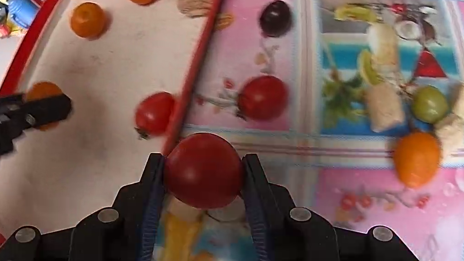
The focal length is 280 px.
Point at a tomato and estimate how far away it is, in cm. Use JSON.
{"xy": [202, 171], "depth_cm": 10.4}
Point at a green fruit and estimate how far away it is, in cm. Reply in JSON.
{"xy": [429, 107], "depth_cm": 14.2}
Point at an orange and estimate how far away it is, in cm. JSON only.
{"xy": [417, 157], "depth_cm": 12.6}
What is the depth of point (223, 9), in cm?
24.6
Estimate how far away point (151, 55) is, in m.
0.24
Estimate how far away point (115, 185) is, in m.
0.20
